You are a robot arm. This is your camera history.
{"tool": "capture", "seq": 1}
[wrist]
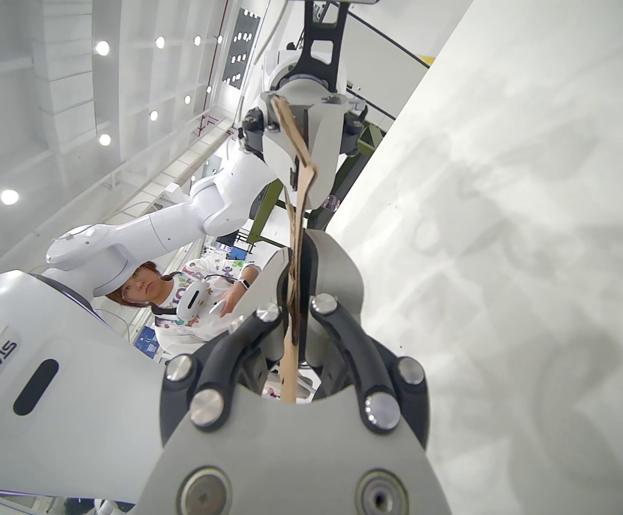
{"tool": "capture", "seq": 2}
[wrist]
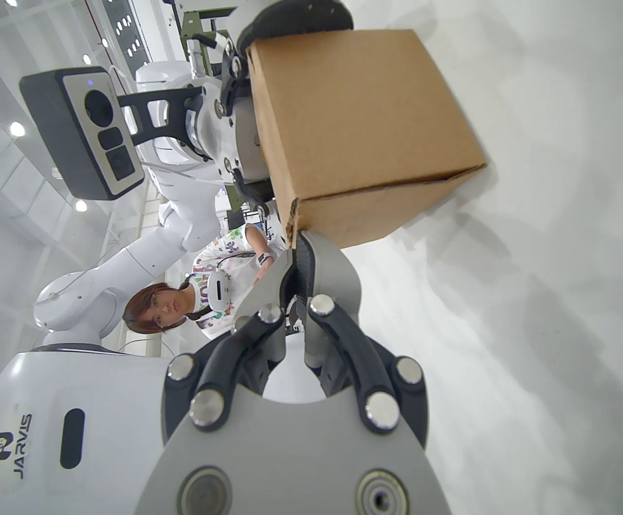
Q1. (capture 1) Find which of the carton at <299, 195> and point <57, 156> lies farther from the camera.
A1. Point <57, 156>.

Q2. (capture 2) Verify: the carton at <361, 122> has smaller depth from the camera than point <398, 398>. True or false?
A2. False.

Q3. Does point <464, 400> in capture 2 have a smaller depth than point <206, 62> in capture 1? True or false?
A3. True.

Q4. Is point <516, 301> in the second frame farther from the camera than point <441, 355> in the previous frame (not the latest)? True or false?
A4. False.

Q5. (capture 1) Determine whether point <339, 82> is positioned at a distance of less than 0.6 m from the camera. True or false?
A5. True.

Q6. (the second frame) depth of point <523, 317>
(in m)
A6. Around 0.09 m.

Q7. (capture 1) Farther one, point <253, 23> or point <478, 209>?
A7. Point <253, 23>.

